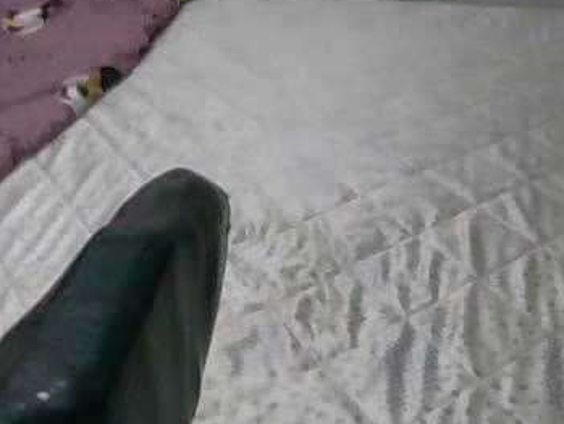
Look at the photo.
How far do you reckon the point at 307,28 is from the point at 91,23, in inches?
The distance is about 15.0 in.

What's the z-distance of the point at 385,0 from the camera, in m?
1.300 m from the camera.

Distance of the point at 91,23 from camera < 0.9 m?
No.

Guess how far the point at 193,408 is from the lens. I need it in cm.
Around 9.3 cm.

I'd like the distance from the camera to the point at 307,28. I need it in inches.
It's about 47.4 in away.

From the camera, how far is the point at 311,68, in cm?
Close to 107.0 cm.

